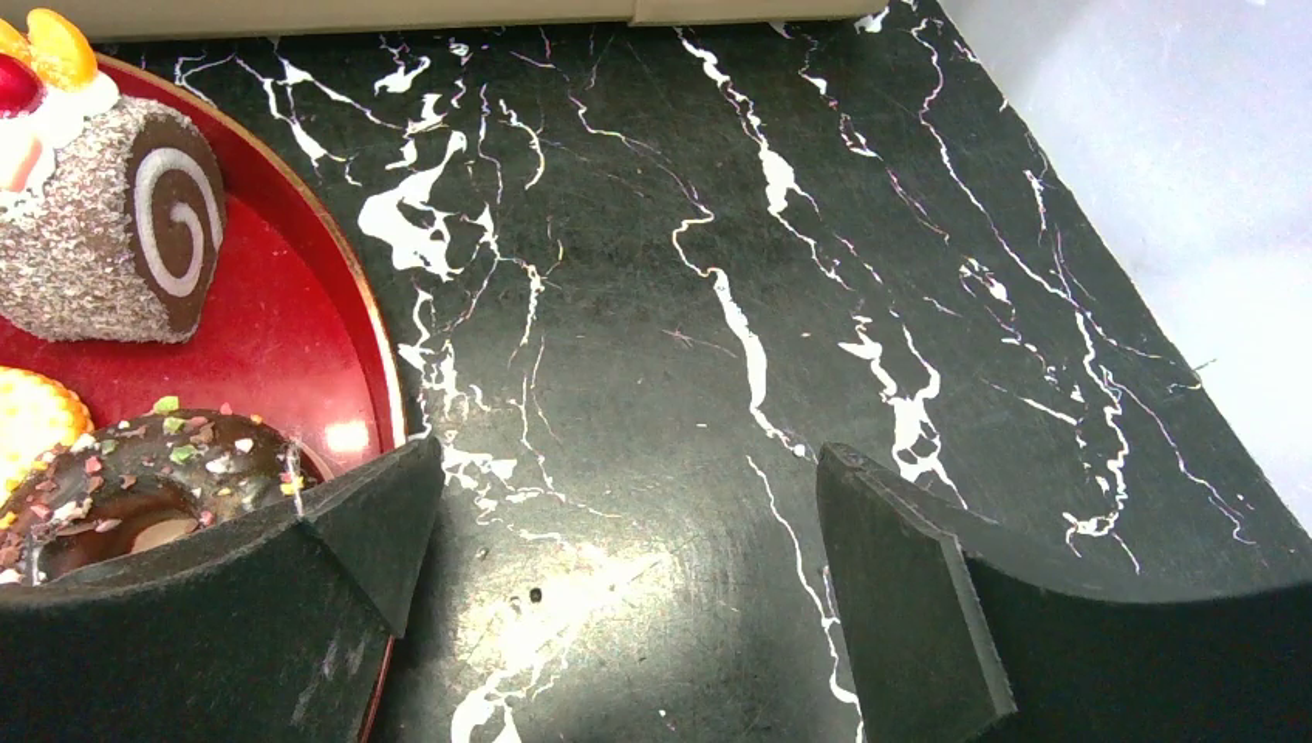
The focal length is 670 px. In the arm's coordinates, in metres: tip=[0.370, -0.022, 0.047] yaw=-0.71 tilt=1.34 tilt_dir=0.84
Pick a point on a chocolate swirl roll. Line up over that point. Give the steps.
Chocolate swirl roll: at (109, 217)
Spot straight below the gripper: (613, 503)
Gap right in the image: about -0.117 m
Gap up in the image: about 0.049 m
Image right, in the arm's axes = (cos(yaw), sin(yaw)) = (cos(-0.71), sin(-0.71)) = (0.758, -0.652)
Image up, in the arm's axes = (-sin(yaw), cos(yaw)) = (0.652, 0.758)
Move = gap right * image right + gap up * image up = -0.117 * (0.758, -0.652) + 0.049 * (0.652, 0.758) = (-0.057, 0.113) m
Target = tip + move = (0.370, -0.022) + (-0.057, 0.113) = (0.313, 0.091) m
Length of the move = sqrt((-0.057)^2 + 0.113^2) = 0.127 m
Lined up before moving (within 0.02 m)? 0.127 >= 0.02, so no
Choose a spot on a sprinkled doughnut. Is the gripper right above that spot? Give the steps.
Sprinkled doughnut: at (155, 472)
Spot straight below the gripper: (613, 503)
Gap right in the image: about -0.096 m
Gap up in the image: about -0.006 m (measured in the arm's xy plane; from this camera angle, the point appears above the landing spot)
Image right, in the arm's axes = (cos(yaw), sin(yaw)) = (cos(-0.71), sin(-0.71)) = (0.758, -0.652)
Image up, in the arm's axes = (-sin(yaw), cos(yaw)) = (0.652, 0.758)
Move = gap right * image right + gap up * image up = -0.096 * (0.758, -0.652) + (-0.006) * (0.652, 0.758) = (-0.077, 0.058) m
Target = tip + move = (0.370, -0.022) + (-0.077, 0.058) = (0.293, 0.036) m
Length of the move = sqrt((-0.077)^2 + 0.058^2) = 0.096 m
Lined up (within 0.02 m)? 0.096 >= 0.02, so no
